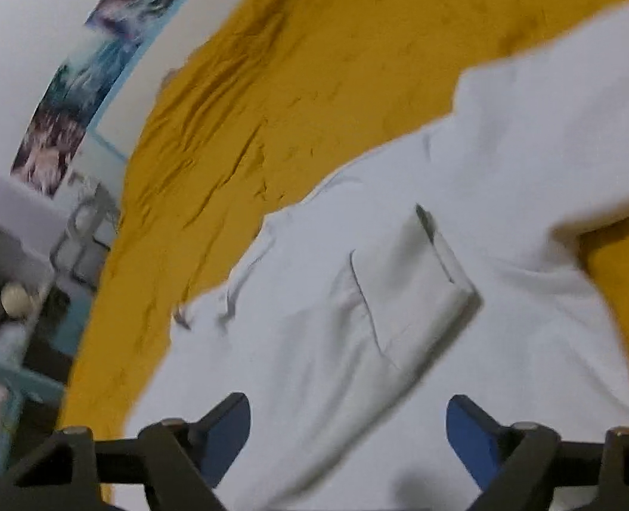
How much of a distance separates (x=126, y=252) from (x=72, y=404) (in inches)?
22.31

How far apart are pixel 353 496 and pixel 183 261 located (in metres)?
0.61

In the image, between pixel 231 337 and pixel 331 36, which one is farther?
pixel 331 36

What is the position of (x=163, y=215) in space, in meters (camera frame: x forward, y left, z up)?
(1.201, 0.421, 0.117)

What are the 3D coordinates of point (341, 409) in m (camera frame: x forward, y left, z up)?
(0.233, -0.014, -0.084)

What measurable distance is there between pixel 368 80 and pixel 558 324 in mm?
421

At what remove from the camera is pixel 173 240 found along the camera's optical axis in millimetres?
960

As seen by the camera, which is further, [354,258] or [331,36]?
[331,36]

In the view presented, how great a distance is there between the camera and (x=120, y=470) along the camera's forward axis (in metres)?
0.08

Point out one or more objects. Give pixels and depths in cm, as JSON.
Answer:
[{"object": "white shirt", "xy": [354, 325], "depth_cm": 26.7}]

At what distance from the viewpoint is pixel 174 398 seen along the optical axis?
1.441 feet

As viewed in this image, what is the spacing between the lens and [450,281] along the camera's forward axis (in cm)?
21.9

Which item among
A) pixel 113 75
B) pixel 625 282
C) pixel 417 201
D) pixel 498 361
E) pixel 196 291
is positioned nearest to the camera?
pixel 625 282

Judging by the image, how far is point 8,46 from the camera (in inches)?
61.28

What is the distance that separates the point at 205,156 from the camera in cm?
120.1

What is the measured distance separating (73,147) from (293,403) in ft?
6.88

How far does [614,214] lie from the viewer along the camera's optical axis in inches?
5.77

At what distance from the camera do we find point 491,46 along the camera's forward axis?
31.5cm
